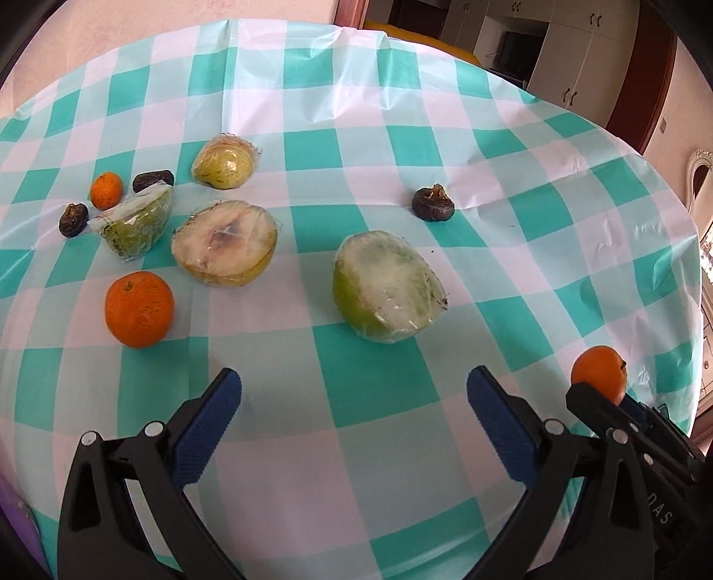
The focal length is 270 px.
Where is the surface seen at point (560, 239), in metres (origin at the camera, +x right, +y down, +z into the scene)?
(0.209, -0.055, 0.219)

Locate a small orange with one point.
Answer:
(106, 191)

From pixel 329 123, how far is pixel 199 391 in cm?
28.5

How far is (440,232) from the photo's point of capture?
0.765 ft

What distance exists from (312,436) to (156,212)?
0.529ft

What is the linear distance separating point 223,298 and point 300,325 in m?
0.050

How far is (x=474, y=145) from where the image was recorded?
0.281 metres

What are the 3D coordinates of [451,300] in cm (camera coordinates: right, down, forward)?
(6.7, 0.5, 18.4)

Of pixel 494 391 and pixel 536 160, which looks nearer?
pixel 494 391

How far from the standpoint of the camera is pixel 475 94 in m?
0.278

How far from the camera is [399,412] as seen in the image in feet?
0.423

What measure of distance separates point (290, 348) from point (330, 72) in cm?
29.9

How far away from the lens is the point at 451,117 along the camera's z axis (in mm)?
279

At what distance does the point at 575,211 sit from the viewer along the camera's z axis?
0.665ft

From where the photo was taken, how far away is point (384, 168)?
26.5 cm

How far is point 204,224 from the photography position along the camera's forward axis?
14.4 centimetres

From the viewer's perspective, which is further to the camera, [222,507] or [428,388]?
[428,388]
